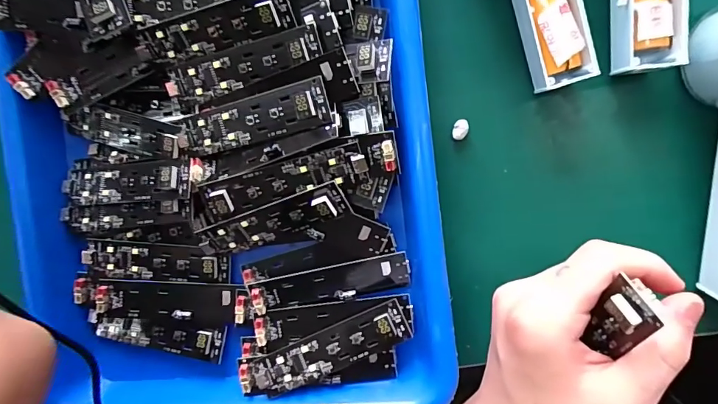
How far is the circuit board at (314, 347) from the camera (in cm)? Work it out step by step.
Edges: (241, 388), (407, 318)
True size ≈ 10.4 cm
Size in pixels = √((407 − 241)² + (388 − 318)²) = 180 px
Focal length ≈ 440 px
Depth = focal length × true size / size in pixels = 440 × 10.4 / 180 = 25.4 cm
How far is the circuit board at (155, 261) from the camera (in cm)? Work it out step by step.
Edges: (80, 258), (230, 264)
True size ≈ 9.2 cm
Size in pixels = √((230 − 80)² + (264 − 258)²) = 150 px
Depth = focal length × true size / size in pixels = 440 × 9.2 / 150 = 27.0 cm
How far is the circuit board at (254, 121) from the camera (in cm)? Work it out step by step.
Edges: (178, 144), (327, 98)
True size ≈ 8.4 cm
Size in pixels = √((327 − 178)² + (144 − 98)²) = 156 px
Depth = focal length × true size / size in pixels = 440 × 8.4 / 156 = 23.7 cm
